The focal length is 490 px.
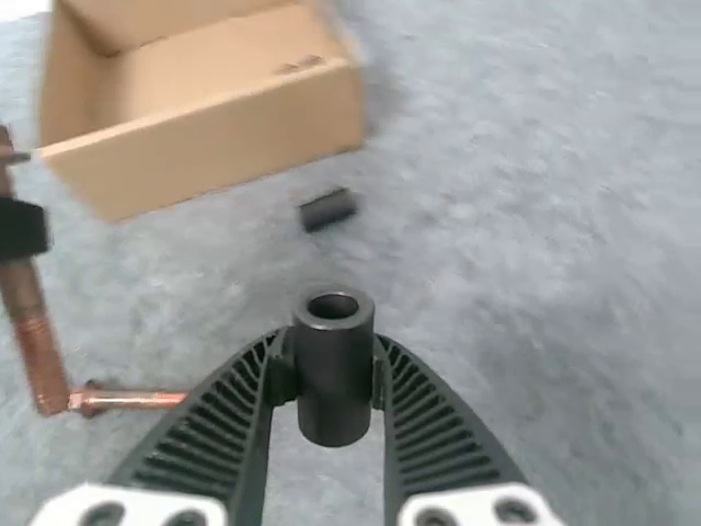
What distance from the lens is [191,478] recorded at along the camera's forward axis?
7.9 centimetres

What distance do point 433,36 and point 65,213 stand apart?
30.3 centimetres

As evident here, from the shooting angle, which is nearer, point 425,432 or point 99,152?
point 425,432

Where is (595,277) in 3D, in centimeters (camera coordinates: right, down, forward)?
(12.8, 0.8, 27.0)

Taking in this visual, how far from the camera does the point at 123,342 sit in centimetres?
28.8

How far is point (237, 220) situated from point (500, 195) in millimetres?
168

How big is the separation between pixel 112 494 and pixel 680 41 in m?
0.433

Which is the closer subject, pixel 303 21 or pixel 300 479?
pixel 300 479

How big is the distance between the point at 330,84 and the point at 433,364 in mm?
169

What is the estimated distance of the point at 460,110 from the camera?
34.6 centimetres

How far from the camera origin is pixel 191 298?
297 mm

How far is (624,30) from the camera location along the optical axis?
1.203ft

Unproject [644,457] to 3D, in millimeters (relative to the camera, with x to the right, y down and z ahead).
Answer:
(129, 88, 225)

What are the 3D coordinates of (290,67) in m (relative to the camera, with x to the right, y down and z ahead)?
(-0.055, -0.154, 0.391)

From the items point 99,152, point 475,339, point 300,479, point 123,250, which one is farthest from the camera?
point 123,250

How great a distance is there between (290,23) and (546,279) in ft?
0.993

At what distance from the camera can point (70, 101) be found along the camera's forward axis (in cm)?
34.5

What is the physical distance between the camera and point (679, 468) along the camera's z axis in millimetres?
220

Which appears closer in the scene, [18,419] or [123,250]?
[18,419]

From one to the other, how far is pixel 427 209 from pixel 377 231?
0.035 m

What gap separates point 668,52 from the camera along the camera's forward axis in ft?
1.146

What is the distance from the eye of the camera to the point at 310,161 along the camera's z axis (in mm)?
338

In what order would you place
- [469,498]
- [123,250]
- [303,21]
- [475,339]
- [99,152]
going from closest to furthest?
[469,498] → [475,339] → [99,152] → [123,250] → [303,21]
